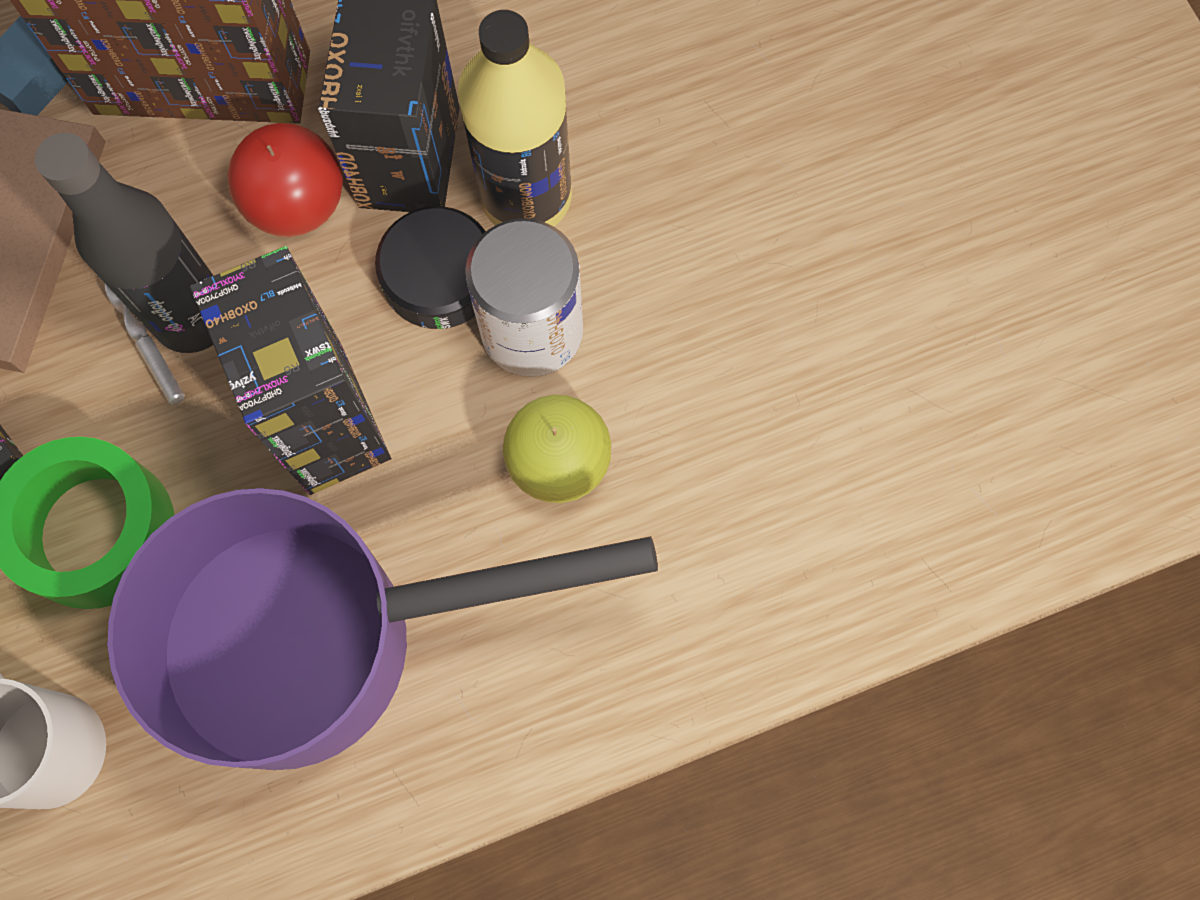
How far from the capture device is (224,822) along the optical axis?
33.16 inches

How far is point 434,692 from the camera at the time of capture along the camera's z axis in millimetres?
865

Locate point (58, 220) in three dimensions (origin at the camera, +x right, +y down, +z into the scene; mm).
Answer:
(-395, -167, 941)

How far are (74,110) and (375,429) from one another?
0.38m

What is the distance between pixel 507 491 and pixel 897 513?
27.2 cm

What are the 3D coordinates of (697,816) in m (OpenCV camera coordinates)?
(0.131, 0.493, 1.733)

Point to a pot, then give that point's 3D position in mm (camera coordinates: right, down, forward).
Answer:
(289, 626), at (-211, 120, 874)

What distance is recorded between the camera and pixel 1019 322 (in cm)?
93.6

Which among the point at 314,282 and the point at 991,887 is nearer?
the point at 314,282

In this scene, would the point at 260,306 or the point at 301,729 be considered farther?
the point at 301,729

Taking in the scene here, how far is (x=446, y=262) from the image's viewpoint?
3.005 feet

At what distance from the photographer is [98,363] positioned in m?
0.93

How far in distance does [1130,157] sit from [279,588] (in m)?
0.70

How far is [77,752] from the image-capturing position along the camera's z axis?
0.81m

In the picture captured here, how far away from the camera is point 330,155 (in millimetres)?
921

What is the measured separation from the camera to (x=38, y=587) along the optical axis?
83.9 cm

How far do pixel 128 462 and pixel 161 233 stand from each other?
0.526 ft

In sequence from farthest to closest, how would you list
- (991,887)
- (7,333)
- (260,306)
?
1. (991,887)
2. (7,333)
3. (260,306)

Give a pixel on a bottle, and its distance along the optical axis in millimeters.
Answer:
[516, 124], 817 millimeters
